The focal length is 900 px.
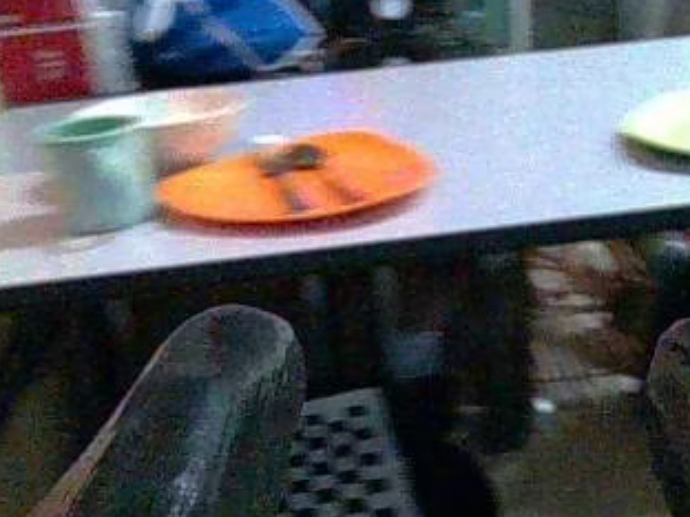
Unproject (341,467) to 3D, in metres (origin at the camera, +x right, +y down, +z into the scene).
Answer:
(-0.004, 0.268, 1.143)

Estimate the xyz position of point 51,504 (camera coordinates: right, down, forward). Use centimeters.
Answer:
(-2.3, 1.9, 7.1)

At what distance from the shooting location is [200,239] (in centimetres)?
66.0

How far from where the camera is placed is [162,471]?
0.228 ft

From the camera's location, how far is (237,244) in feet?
2.12

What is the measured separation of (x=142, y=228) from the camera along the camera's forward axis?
0.70 metres

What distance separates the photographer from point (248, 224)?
67.5 centimetres

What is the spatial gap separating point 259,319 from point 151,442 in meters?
0.03

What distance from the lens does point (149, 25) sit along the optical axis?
50.37 inches

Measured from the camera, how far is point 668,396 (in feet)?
0.32

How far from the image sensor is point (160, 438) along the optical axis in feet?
0.24

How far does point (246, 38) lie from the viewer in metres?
1.33

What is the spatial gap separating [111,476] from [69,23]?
1.28m

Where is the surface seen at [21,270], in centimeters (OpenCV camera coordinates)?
(-22.9, 0.9, 64.9)
